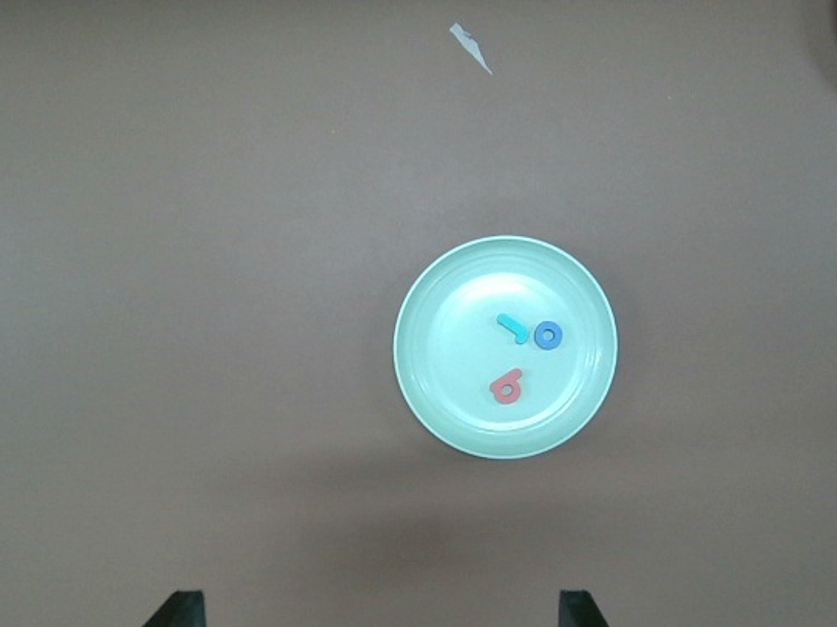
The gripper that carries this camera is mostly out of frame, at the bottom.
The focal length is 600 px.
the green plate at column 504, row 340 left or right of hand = right
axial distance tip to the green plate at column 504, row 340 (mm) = 387
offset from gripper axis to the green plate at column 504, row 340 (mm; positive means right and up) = 84, 62
